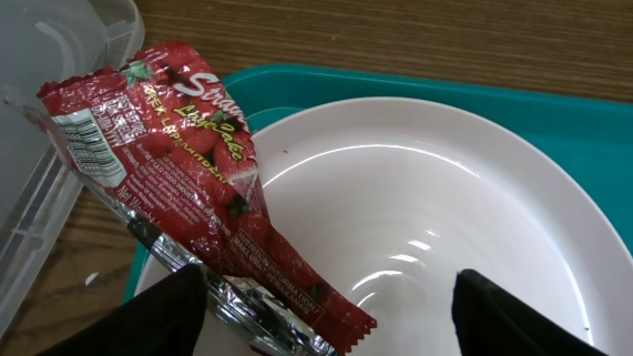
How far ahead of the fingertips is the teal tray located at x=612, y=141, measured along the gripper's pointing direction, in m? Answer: 0.090m
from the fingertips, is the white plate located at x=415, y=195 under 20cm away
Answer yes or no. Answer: yes
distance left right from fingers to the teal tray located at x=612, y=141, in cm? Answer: 13.8cm to the right
